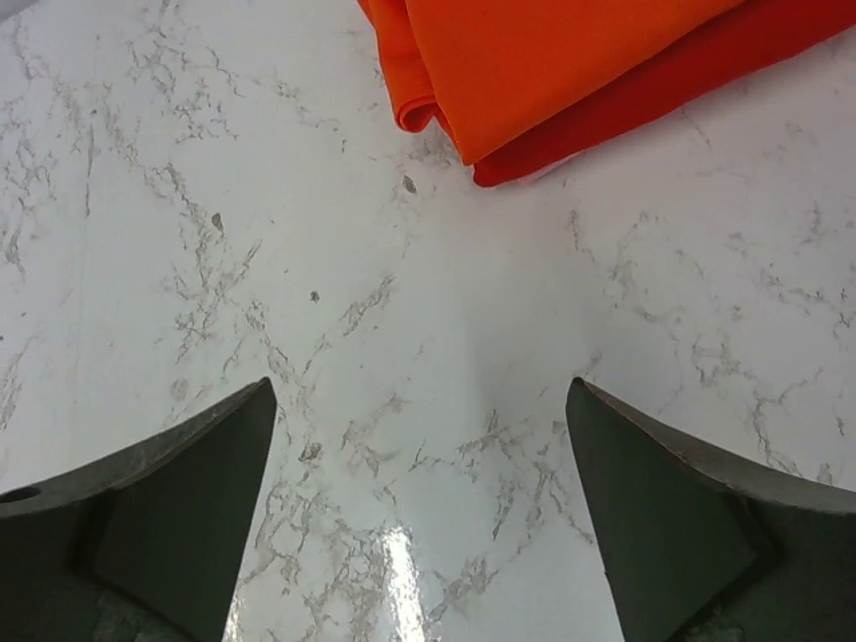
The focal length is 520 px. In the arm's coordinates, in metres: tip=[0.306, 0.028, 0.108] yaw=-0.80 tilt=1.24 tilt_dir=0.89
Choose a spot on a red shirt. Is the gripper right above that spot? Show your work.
Red shirt: at (709, 67)
Where the gripper would land: (491, 437)
Error right in the picture: about 0.106 m
Error up in the picture: about 0.135 m
Picture right, in the arm's axes = (cos(yaw), sin(yaw)) = (cos(-0.80), sin(-0.80)) = (0.697, -0.717)
Picture up, in the arm's axes = (-sin(yaw), cos(yaw)) = (0.717, 0.697)
Move = error right * picture right + error up * picture up = 0.106 * (0.697, -0.717) + 0.135 * (0.717, 0.697) = (0.171, 0.018) m
Goal = tip + move = (0.306, 0.028) + (0.171, 0.018) = (0.477, 0.046) m
Distance to move = sqrt(0.171^2 + 0.018^2) = 0.172 m
Lined up (within 0.02 m)? 0.172 >= 0.02, so no
